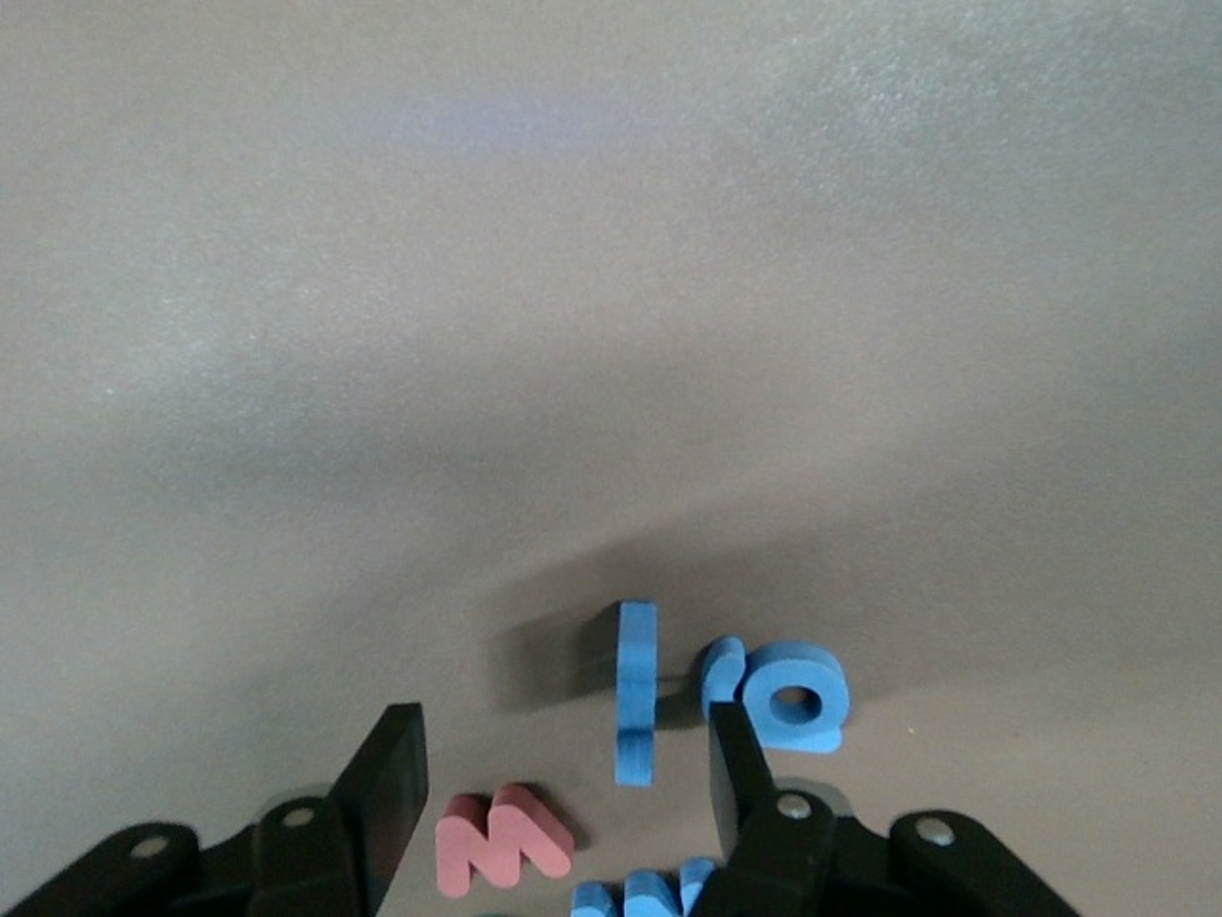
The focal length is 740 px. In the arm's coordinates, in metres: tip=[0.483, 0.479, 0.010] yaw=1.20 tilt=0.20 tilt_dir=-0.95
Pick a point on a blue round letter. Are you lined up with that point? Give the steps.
Blue round letter: at (787, 696)
Where the gripper would land: (575, 695)
Gap right in the image ≈ 0.050 m
Gap up in the image ≈ 0.003 m
Image right, in the arm's axes = (cos(yaw), sin(yaw)) = (cos(1.20), sin(1.20)) = (0.362, 0.932)
Image up, in the arm's axes = (-sin(yaw), cos(yaw)) = (-0.932, 0.362)
Move = gap right · image right + gap up · image up = 0.050 · (0.362, 0.932) + 0.003 · (-0.932, 0.362) = (0.015, 0.048) m
New position = tip + move = (0.483, 0.479) + (0.015, 0.048) = (0.498, 0.527) m
Distance to move = √(0.015² + 0.048²) = 0.050 m
Lined up (within 0.02 m)? 0.050 ≥ 0.02, so no
